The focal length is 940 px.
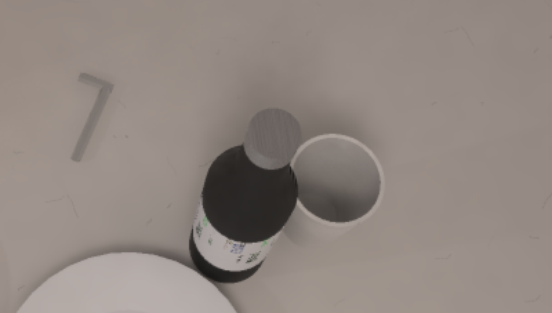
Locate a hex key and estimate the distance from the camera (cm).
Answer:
(94, 113), 74.3 cm

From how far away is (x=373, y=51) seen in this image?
81.1 centimetres

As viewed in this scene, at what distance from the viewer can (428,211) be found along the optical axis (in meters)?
0.767

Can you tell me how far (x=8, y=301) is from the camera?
2.255 feet

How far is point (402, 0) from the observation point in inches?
32.81

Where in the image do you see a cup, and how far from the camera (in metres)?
[333, 189], 0.736 metres

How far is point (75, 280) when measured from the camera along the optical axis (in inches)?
26.98
